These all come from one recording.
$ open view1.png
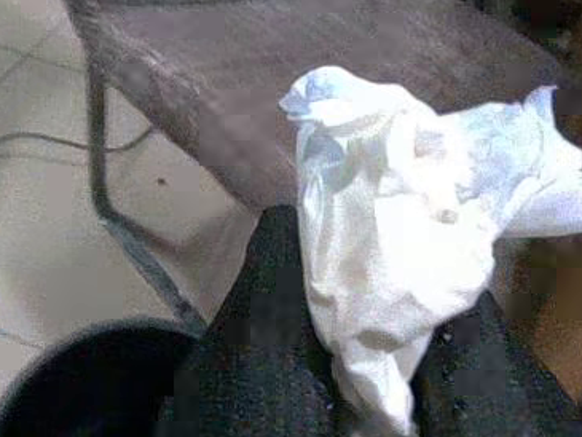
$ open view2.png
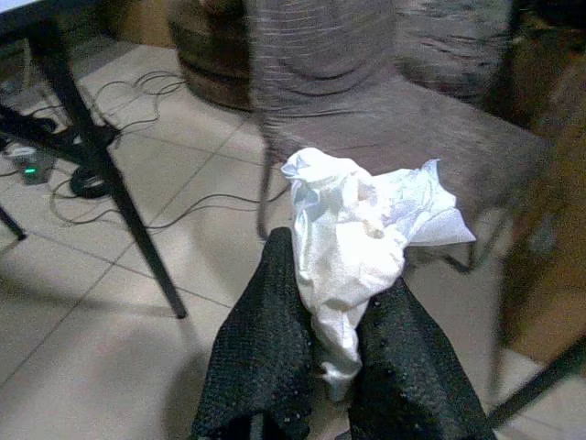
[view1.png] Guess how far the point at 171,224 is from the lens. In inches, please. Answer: 39.0 inches
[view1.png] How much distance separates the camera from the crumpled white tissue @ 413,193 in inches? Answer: 2.5 inches
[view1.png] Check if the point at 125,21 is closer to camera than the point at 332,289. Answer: Nope
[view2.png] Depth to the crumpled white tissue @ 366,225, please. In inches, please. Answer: 2.7 inches
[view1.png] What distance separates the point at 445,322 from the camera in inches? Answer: 2.5 inches
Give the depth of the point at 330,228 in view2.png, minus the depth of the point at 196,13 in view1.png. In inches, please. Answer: -24.8 inches
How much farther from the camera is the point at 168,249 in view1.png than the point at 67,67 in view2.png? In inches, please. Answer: 19.9 inches
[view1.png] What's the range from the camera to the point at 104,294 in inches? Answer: 35.8 inches
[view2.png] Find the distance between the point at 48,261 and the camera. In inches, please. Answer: 38.6 inches
